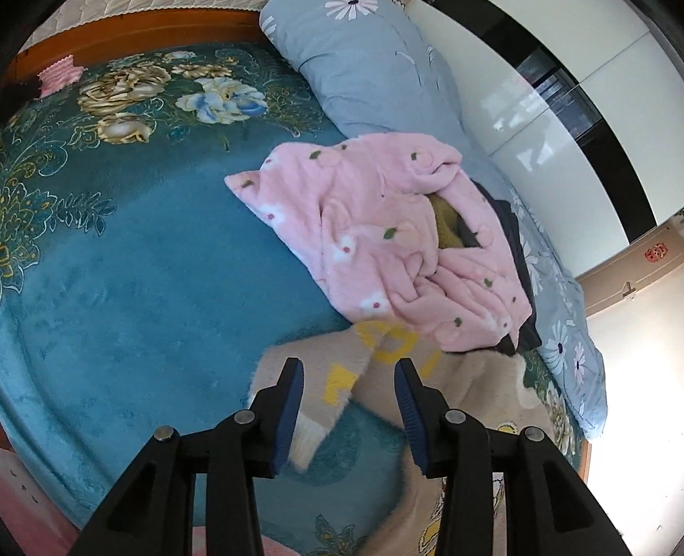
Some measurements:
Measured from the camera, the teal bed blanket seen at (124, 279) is 9 inches away.
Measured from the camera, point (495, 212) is 20 inches away.
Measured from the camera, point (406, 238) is 13 inches away.
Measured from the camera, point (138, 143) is 11 inches away.
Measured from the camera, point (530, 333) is 20 inches away.
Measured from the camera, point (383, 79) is 22 inches away.
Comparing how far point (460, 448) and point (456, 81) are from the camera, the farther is point (456, 81).
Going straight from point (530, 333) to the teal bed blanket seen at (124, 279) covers 29 inches.
